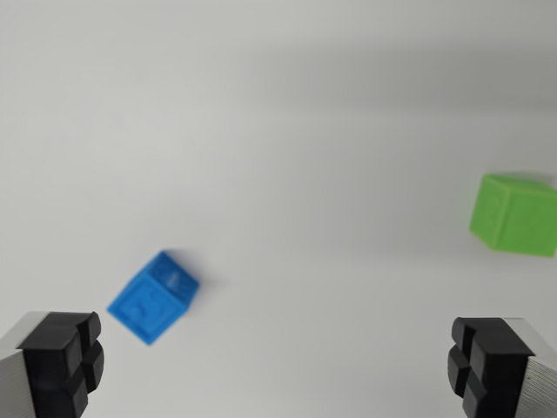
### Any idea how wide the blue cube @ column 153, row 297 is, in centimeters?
A gripper closing on the blue cube @ column 153, row 297 needs an opening of about 7.5 cm.

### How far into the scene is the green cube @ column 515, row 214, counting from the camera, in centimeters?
The green cube @ column 515, row 214 appears at a camera distance of 37.0 cm.

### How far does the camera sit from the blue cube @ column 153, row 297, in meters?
Measured from the camera, the blue cube @ column 153, row 297 is 0.404 m away.

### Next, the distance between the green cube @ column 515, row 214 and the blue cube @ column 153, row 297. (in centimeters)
The segment joining the green cube @ column 515, row 214 and the blue cube @ column 153, row 297 has a length of 32.3 cm.

